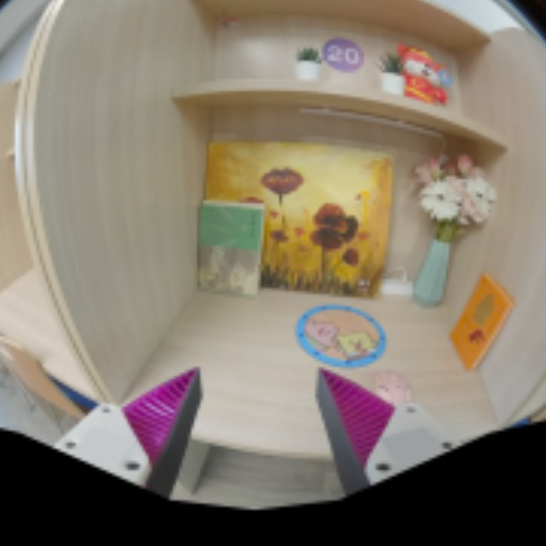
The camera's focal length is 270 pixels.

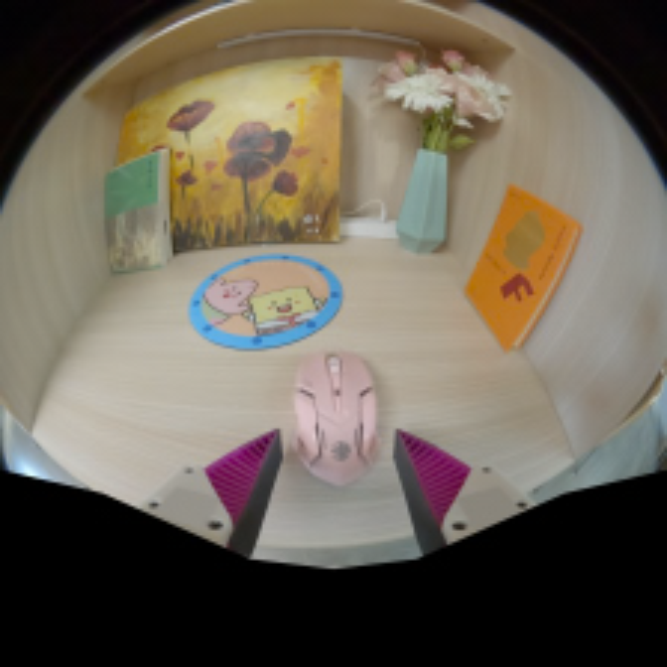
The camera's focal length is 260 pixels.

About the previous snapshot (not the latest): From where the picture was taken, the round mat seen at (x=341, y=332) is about 59.3 centimetres away.
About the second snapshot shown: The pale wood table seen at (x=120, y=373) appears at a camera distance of 23.0 centimetres.
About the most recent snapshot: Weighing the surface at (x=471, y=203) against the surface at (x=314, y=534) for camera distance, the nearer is the surface at (x=314, y=534).
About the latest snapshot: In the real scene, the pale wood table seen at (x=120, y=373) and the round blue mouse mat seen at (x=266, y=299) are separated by 21.9 centimetres, point to point.
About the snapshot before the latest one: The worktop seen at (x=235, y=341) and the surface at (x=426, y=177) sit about 61.6 centimetres from each other.
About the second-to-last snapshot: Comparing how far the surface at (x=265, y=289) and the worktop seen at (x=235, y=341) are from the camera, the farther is the surface at (x=265, y=289).
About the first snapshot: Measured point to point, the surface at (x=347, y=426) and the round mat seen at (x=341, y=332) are 52.2 centimetres apart.
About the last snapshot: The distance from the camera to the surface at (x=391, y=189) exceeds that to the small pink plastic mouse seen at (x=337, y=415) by 31.3 centimetres.
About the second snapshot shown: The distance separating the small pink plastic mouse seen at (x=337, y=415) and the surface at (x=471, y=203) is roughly 43.5 centimetres.
